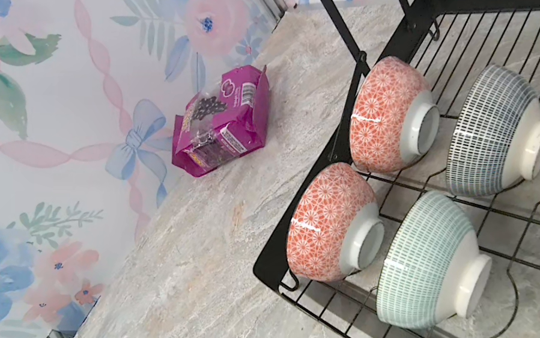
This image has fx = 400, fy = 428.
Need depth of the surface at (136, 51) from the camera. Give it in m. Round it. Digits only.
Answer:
0.75
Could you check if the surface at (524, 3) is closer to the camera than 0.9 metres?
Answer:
Yes
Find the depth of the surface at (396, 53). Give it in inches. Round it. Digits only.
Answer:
20
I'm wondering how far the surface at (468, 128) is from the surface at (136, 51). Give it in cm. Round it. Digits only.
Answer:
60
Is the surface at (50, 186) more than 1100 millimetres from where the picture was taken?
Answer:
No
